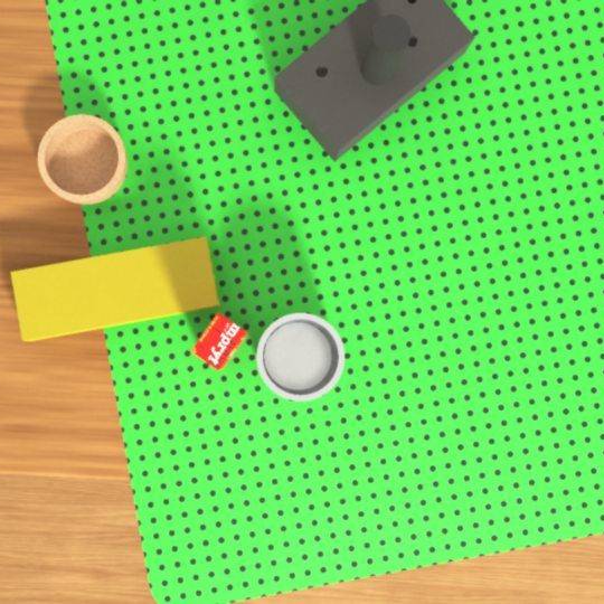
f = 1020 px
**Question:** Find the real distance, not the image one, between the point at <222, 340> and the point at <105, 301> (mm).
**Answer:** 82

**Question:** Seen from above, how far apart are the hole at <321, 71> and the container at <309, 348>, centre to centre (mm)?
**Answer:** 155

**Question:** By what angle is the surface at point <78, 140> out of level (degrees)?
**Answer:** 0

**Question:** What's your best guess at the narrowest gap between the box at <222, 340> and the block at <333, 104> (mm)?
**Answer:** 108

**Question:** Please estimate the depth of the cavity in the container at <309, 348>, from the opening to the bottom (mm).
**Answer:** 43

